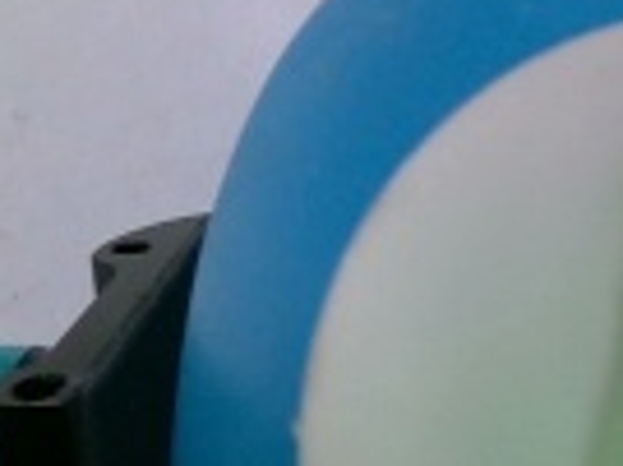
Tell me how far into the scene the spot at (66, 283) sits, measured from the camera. That's 0.229 metres.
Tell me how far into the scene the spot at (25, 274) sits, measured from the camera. That's 0.229 metres.
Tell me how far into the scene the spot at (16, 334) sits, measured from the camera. That's 0.228 metres.
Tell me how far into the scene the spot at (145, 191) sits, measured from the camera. That's 0.230 metres.
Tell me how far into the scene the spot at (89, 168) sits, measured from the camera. That's 0.231 metres.
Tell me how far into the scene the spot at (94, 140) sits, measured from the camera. That's 0.232 metres.
